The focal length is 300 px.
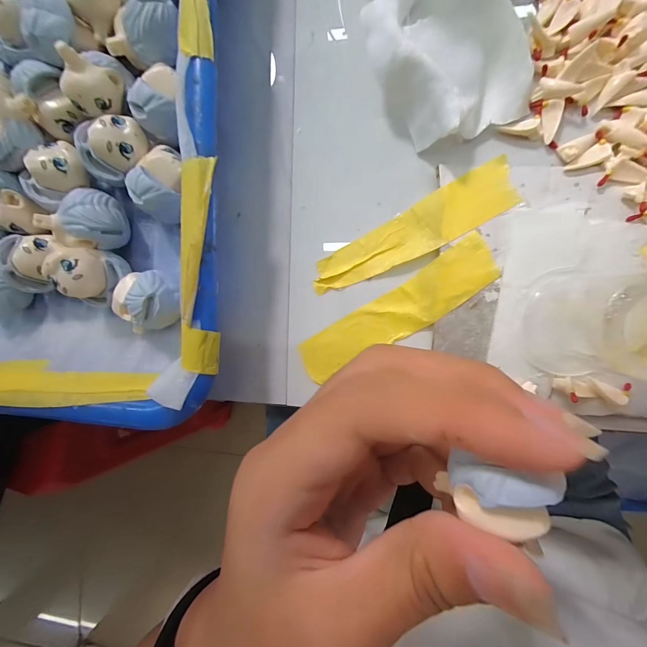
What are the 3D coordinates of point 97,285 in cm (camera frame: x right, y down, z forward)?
(-9.1, -1.5, 12.0)

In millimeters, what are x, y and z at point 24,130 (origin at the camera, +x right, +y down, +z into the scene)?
(-118, -76, 118)

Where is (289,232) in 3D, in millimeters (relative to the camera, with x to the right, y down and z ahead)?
(-15, -39, 129)

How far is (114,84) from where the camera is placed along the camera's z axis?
11.8 centimetres

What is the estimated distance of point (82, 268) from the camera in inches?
4.51

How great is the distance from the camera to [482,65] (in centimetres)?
11.0

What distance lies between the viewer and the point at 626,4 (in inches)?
4.02

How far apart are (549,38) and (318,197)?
98 millimetres

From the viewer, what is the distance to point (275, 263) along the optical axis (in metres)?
0.131

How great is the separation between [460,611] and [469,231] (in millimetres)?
220

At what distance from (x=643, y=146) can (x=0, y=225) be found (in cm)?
24.9

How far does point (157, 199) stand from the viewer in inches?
4.38

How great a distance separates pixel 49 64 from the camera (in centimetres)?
11.9

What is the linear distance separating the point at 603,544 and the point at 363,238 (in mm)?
312

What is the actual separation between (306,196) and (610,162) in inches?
4.38

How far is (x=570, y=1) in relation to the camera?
10.6cm

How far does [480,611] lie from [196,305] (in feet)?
0.772

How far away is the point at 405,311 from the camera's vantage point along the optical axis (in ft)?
0.400
